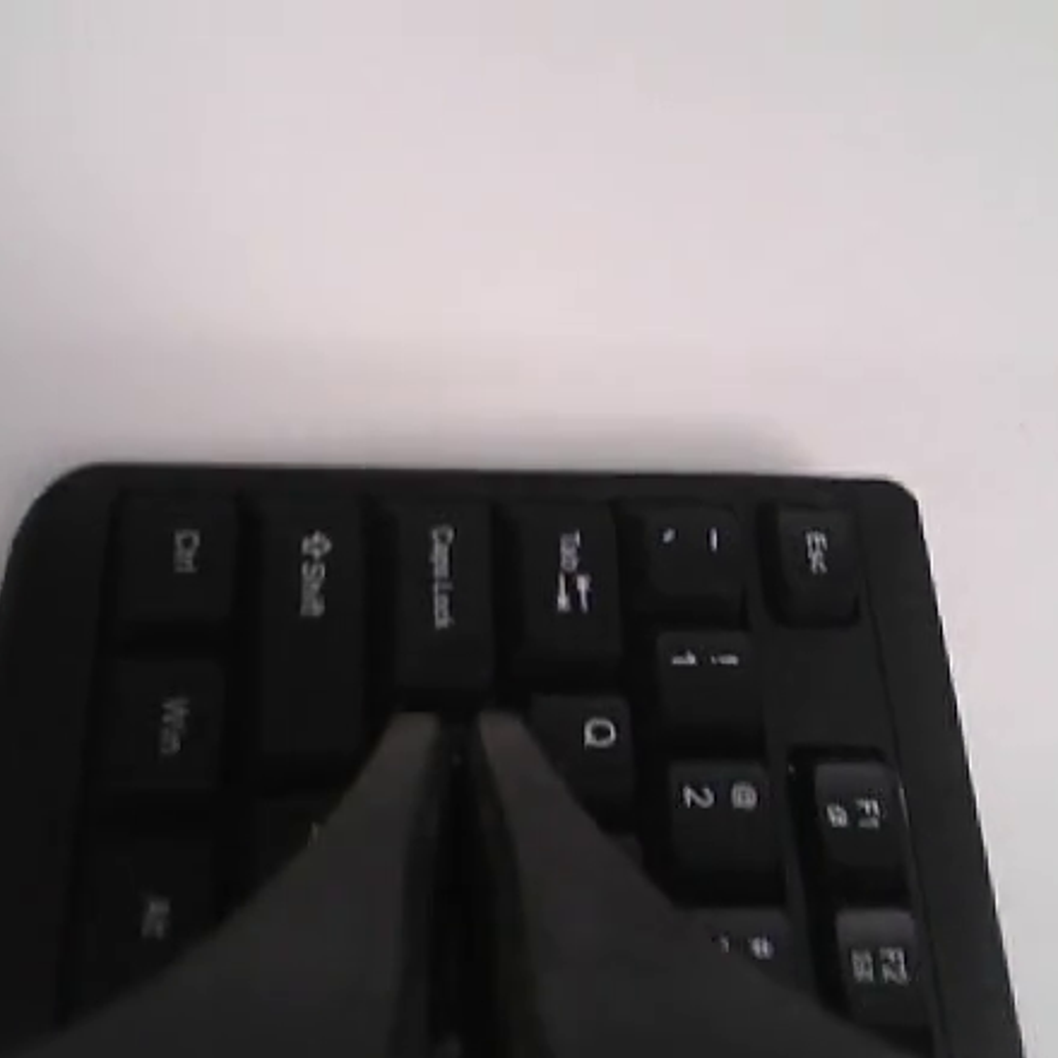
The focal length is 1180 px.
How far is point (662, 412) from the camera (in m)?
0.211
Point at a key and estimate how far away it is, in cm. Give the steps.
Location: (446, 623)
Opposite edges: (440, 506), (447, 694)
Apparent size = √((447 − 440)² + (694 − 506)²) = 188 px
Actual size ≈ 2.8 cm
Depth = focal length × actual size / apparent size = 1180 × 2.8 / 188 = 17.6 cm
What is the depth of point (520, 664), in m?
0.169
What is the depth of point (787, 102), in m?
0.242
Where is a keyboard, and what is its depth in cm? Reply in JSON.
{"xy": [717, 650], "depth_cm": 17.1}
